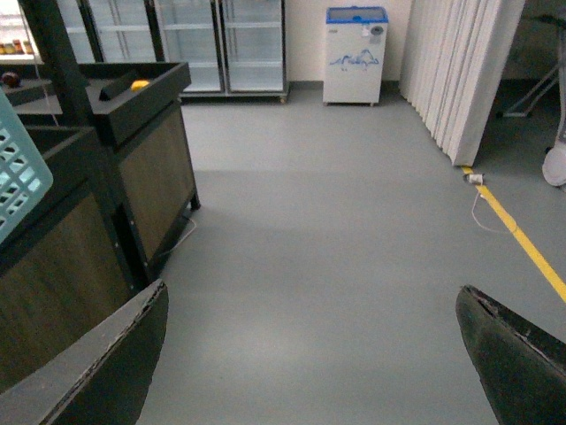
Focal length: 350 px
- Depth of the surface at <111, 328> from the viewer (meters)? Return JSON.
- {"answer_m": 0.077}
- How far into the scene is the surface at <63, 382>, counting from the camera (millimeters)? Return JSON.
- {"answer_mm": 63}
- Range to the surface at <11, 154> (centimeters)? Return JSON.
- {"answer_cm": 37.2}
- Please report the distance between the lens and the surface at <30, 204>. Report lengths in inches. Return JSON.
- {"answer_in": 16.0}
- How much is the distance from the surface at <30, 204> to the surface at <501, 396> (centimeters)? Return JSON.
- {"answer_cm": 47.9}
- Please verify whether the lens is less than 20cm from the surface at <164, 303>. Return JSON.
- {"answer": true}
